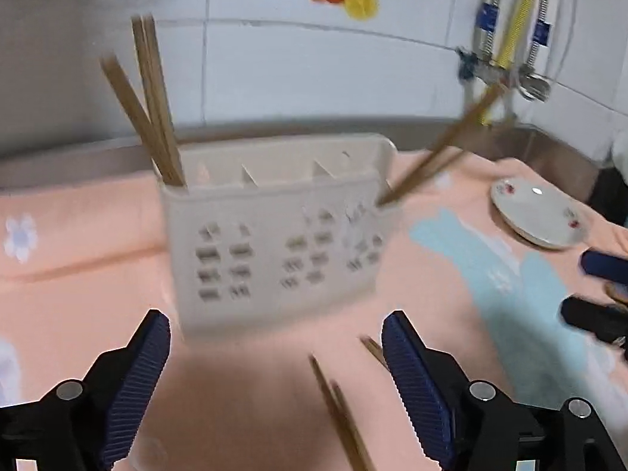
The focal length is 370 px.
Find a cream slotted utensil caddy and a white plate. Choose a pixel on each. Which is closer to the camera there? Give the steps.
Cream slotted utensil caddy: pixel (279, 248), depth ≈ 25.3 cm
White plate: pixel (538, 212), depth ≈ 50.4 cm
Compare the depths: 25.3 < 50.4
Answer: cream slotted utensil caddy
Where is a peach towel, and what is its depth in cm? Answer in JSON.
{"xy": [64, 266], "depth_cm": 32.6}
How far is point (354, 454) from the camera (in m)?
0.214
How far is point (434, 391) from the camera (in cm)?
7.1
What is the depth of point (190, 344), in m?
0.283
